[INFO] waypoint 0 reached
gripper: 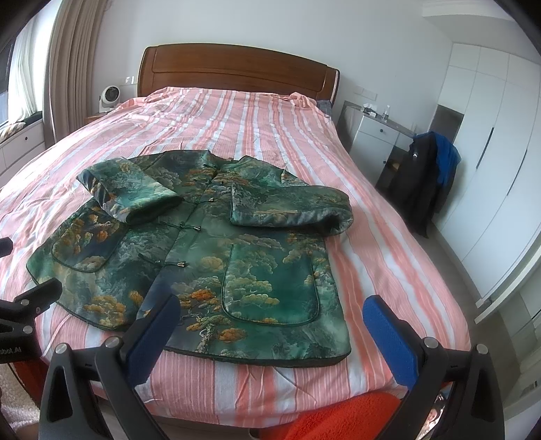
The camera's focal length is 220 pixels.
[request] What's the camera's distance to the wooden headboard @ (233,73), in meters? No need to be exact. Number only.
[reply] 1.5
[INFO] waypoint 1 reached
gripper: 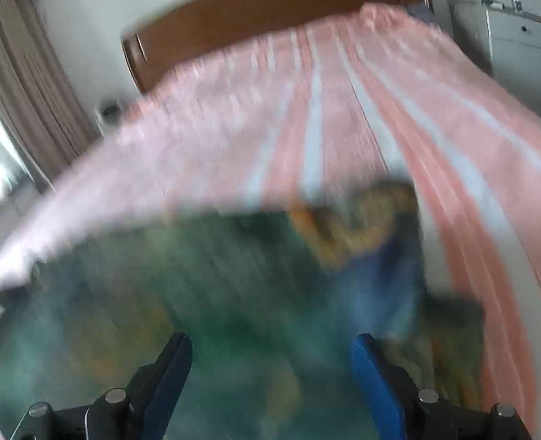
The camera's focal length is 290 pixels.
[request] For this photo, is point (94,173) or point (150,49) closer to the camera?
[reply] point (94,173)
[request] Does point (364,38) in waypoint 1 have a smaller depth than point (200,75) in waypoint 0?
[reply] yes
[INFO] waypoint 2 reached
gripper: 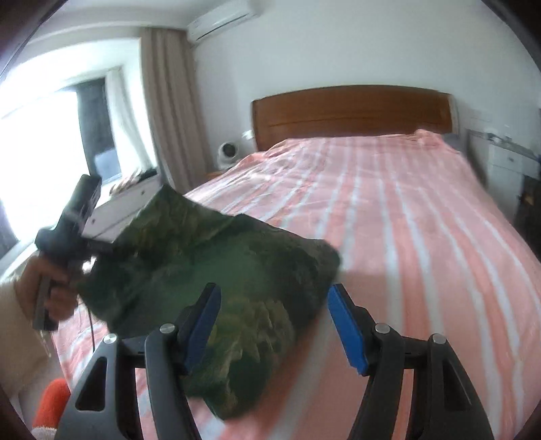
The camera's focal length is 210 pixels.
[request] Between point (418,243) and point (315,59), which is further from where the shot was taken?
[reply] point (315,59)
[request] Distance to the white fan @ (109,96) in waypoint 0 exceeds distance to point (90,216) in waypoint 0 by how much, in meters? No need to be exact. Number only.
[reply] 1.1
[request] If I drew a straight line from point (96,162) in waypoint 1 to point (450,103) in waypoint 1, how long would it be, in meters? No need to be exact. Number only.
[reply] 1.0
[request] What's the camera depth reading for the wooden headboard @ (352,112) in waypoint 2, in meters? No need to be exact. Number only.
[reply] 1.3
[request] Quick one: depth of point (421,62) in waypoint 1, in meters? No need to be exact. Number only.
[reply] 0.7
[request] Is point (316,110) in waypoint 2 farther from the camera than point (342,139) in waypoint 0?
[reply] no
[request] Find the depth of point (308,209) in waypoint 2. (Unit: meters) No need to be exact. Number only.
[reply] 0.7
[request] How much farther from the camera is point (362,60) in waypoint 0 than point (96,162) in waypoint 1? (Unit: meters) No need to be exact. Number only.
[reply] 0.7
